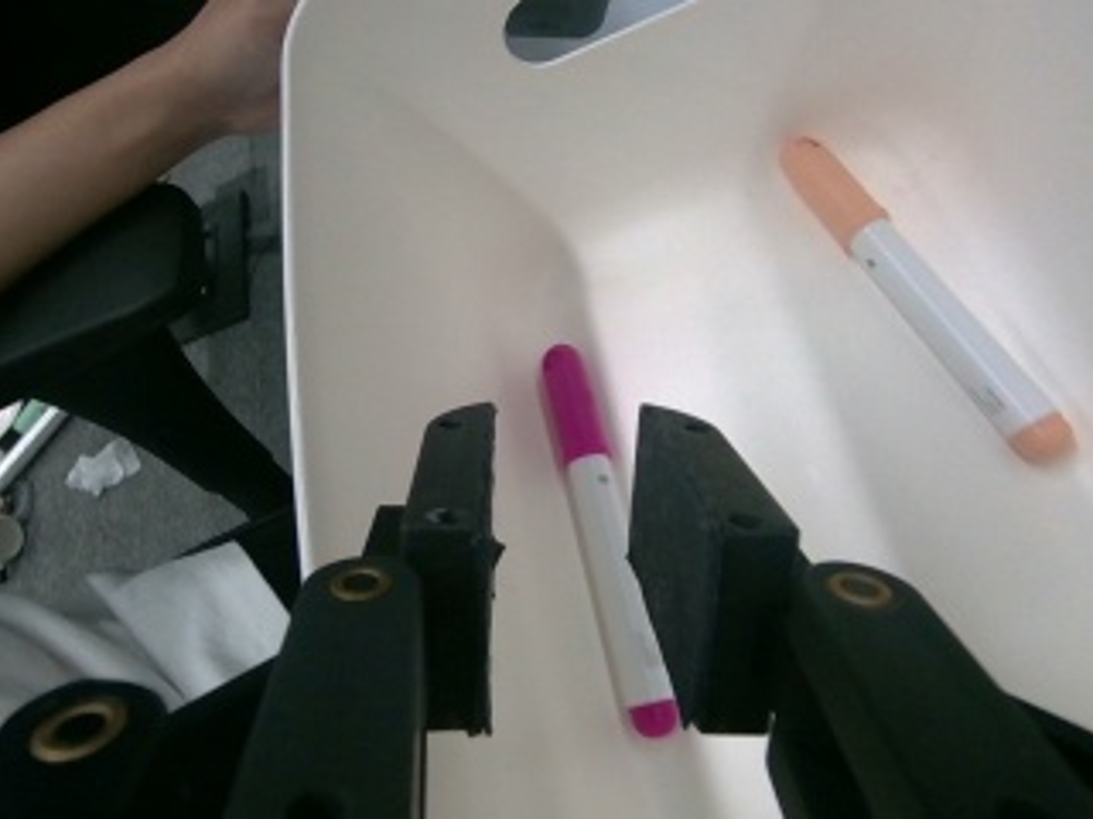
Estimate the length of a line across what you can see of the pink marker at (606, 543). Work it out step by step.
Physical size ≈ 13.5 cm
Opposite edges: (557, 345), (656, 739)
Apparent size = √((656 − 557)² + (739 − 345)²) = 406 px
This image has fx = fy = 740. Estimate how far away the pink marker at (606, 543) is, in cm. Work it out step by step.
Distance from the camera = focal length × physical size / apparent size = 740 × 13.5 / 406 = 24.6 cm
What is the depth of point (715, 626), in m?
0.075
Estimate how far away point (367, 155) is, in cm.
20.5
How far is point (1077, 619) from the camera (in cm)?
19.9
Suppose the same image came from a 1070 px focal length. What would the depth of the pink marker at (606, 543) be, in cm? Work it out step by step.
Distance from the camera = focal length × physical size / apparent size = 1070 × 13.5 / 406 = 35.6 cm
